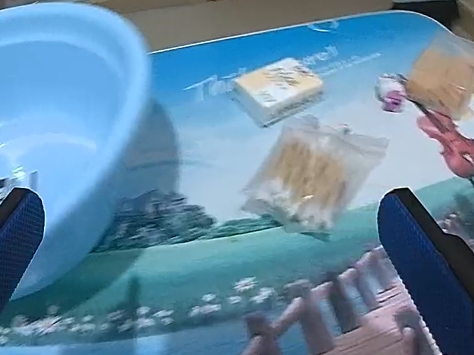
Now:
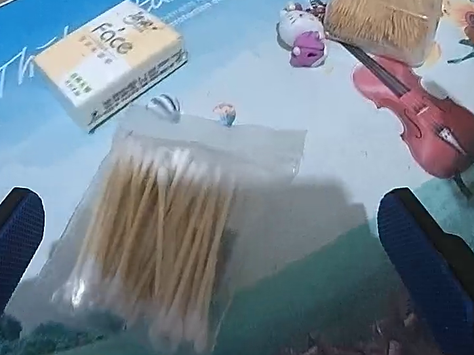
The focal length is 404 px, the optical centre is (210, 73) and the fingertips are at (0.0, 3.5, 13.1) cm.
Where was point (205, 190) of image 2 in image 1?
[334, 159]
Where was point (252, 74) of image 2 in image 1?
[358, 111]
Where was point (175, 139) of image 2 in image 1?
[320, 132]
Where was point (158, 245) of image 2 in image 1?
[310, 179]
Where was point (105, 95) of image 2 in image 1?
[280, 106]
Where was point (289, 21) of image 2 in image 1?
[384, 83]
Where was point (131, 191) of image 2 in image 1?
[296, 152]
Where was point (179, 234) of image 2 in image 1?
[320, 176]
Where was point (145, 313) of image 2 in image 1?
[302, 205]
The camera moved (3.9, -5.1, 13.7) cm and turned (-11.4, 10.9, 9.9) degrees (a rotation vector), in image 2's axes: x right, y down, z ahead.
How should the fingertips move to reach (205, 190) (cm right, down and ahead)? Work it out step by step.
Same point in image 1: (334, 159)
Lens distortion: small
Without the rotation = (334, 159) rotated by (11.4, -10.9, -9.9) degrees = (258, 61)
Parallax in y = 61 - 190 = -129 px
Pixels from centre = 61 - 73 = -12 px
Depth = (focal length * move down - pixels from centre * move ahead) / parallax = (404 * (-5.1) - (-12) * 13.7) / (-129) = (-2060.4 - (-164.4)) / (-129) = -1896 / (-129) = 14.7 cm
Right of the camera = (x - centre x) * depth / focal length = (205 - 210) * 14.7 / 404 = -0.2 cm
Down from the camera = (y - centre y) * depth / focal length = (190 - 73) * 14.7 / 404 = 4.3 cm
Offset = (right, down, depth) - fingertips = (-0.2, 4.3, 14.7) - (0.0, 3.5, 13.1) = (-0.2, 0.8, 1.6) cm
If I closed now, would that point be between the fingertips? maybe
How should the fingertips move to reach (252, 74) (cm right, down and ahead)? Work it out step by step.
Same point in image 1: (358, 111)
Lens distortion: small
Without the rotation = (358, 111) rotated by (11.4, -10.9, -9.9) degrees = (274, 12)
Parallax in y = 12 - 74 = -62 px
Pixels from centre = 12 - 73 = -61 px
Depth = (focal length * move down - pixels from centre * move ahead) / parallax = (404 * (-5.1) - (-61) * 13.7) / (-62) = (-2060.4 - (-835.7)) / (-62) = -1224.7 / (-62) = 19.8 cm
Right of the camera = (x - centre x) * depth / focal length = (252 - 210) * 19.8 / 404 = 2.1 cm
Down from the camera = (y - centre y) * depth / focal length = (74 - 73) * 19.8 / 404 = 0.0 cm
Offset = (right, down, depth) - fingertips = (2.1, 0.0, 19.8) - (0.0, 3.5, 13.1) = (2.1, -3.5, 6.7) cm
If I closed now, would that point be between the fingertips? no
